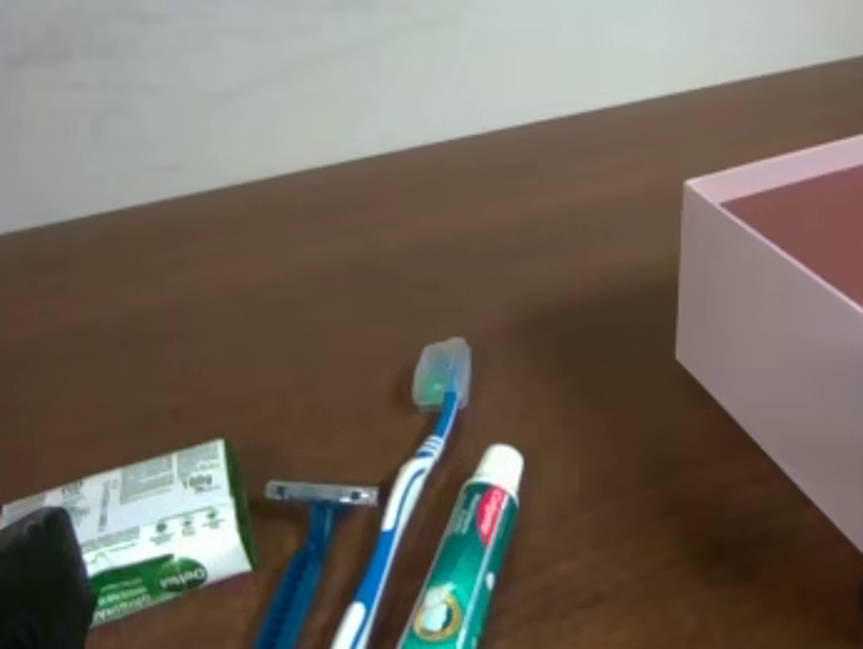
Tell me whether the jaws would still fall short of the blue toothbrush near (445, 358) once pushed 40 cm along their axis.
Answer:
No.
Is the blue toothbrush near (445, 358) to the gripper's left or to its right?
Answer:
Left.
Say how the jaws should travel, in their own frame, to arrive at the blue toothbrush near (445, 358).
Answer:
Left: 1.7 cm, down: 13.5 cm, forward: 25.0 cm.
